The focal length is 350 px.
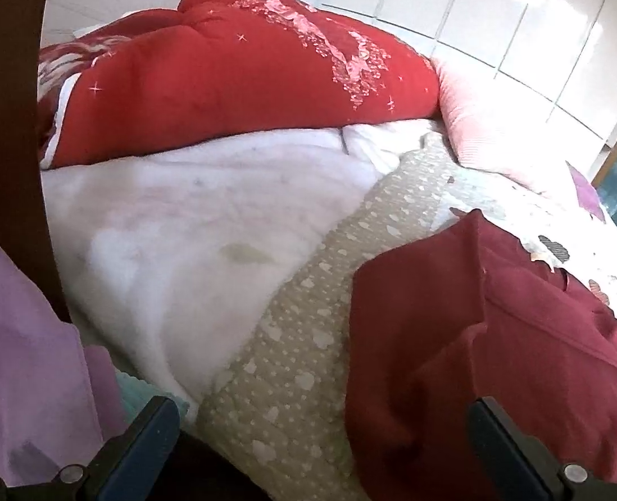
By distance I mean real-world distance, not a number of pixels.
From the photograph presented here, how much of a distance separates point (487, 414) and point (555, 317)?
1.162 ft

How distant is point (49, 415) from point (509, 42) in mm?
2389

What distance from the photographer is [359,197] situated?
1.367 ft

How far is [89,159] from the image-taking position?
1.048ft

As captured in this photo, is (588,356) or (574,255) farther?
(574,255)

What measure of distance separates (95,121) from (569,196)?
0.937 meters

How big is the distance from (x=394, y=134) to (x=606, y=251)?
0.594 metres

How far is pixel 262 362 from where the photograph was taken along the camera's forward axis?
0.716ft

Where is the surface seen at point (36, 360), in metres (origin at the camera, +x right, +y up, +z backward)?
(-0.119, -0.042, -0.110)

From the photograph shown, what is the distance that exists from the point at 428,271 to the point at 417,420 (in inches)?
6.29

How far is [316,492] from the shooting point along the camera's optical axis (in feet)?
0.601

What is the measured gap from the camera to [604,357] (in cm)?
30.7

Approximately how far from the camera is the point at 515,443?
67 mm

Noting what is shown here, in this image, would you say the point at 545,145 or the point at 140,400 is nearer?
the point at 140,400

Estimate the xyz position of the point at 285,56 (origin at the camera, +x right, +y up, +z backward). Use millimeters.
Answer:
(-34, 269, -422)

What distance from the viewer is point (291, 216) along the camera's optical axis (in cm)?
35.4

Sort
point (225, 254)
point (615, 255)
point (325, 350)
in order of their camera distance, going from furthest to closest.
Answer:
point (615, 255) > point (225, 254) > point (325, 350)

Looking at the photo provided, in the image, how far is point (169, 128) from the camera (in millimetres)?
361

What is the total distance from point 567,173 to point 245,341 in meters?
0.857

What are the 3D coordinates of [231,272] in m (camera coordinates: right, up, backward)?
(-0.061, -0.017, -0.270)

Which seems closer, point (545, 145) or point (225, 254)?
point (225, 254)

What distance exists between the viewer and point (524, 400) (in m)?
0.237

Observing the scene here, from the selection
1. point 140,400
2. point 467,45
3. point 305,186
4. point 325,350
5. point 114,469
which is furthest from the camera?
point 467,45
